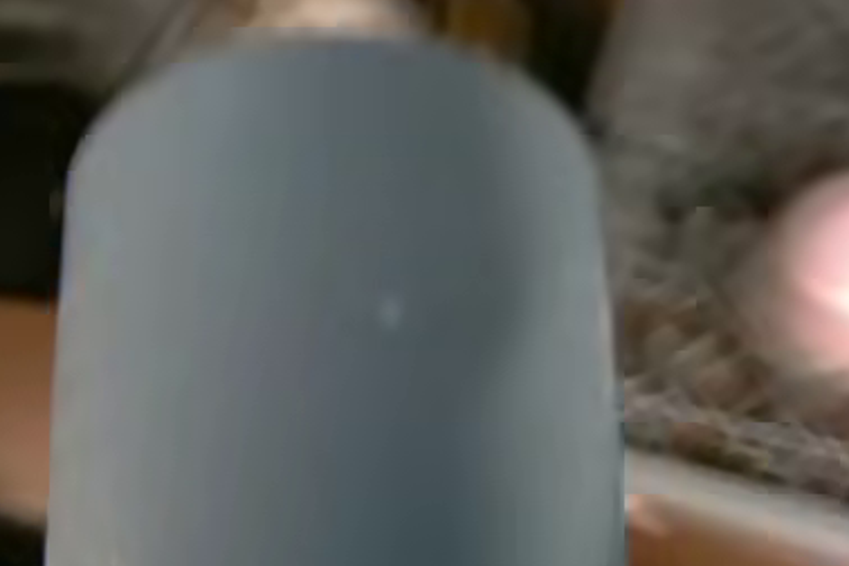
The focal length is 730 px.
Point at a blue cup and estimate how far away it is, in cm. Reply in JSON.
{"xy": [338, 396], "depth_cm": 6.6}
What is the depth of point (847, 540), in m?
0.328
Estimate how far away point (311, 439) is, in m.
0.065
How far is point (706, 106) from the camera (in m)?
0.399
